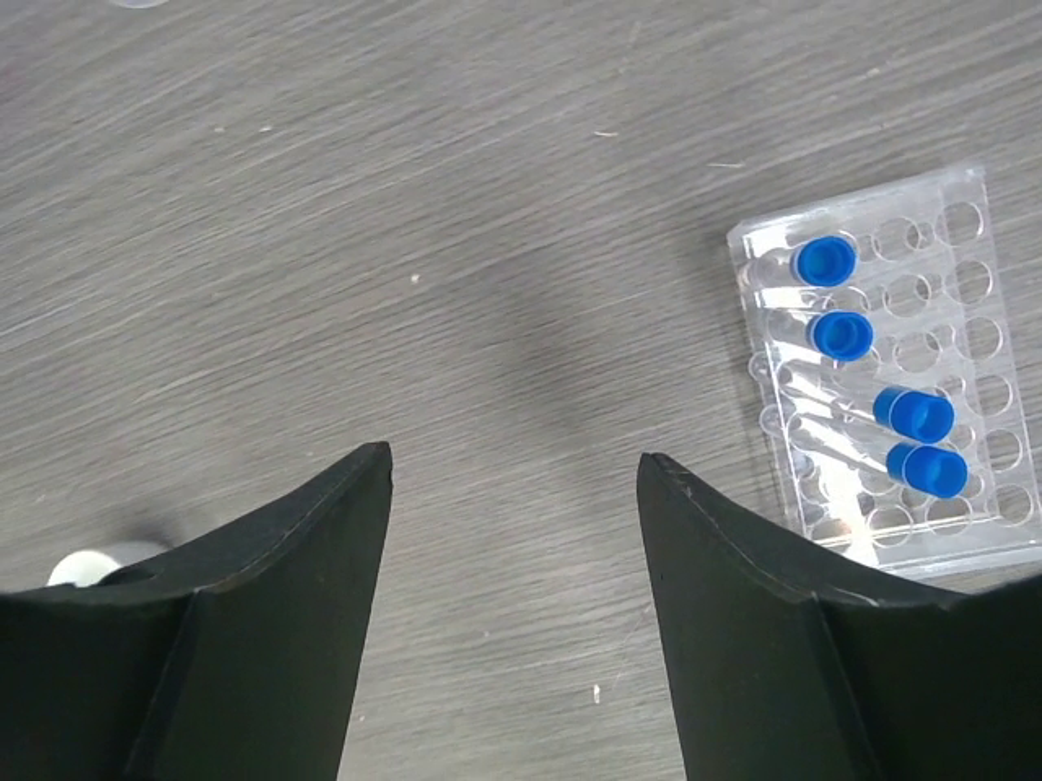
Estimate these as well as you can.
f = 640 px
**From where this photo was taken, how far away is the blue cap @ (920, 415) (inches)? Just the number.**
6.5

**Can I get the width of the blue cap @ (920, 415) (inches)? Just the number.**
0.5

